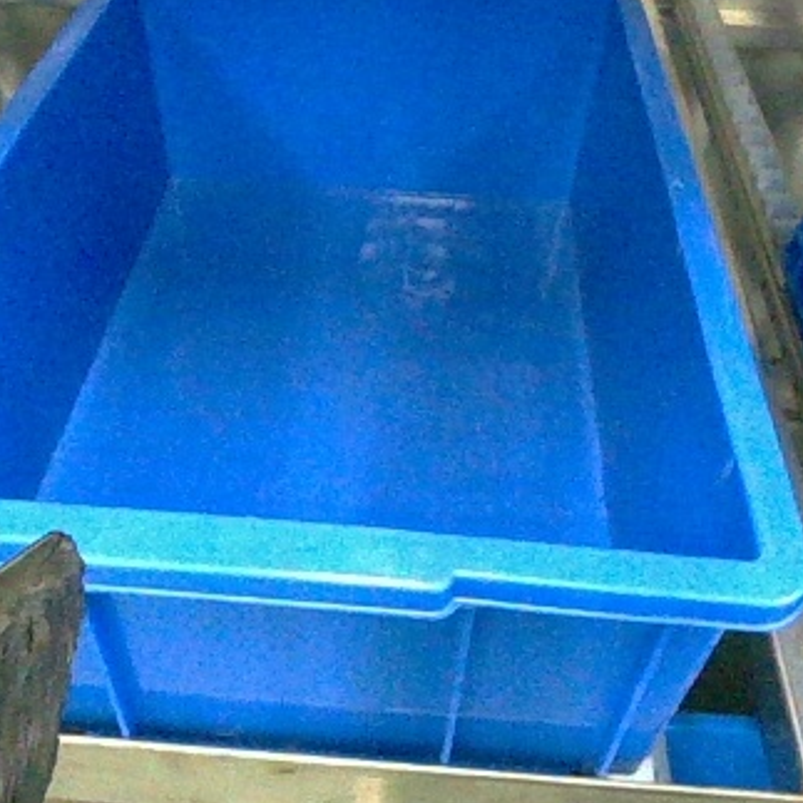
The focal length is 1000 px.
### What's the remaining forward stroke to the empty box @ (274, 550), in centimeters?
15.7

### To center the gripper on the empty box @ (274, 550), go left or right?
left

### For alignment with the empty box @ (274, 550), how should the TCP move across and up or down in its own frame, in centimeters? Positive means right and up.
[-4.5, -13.2]

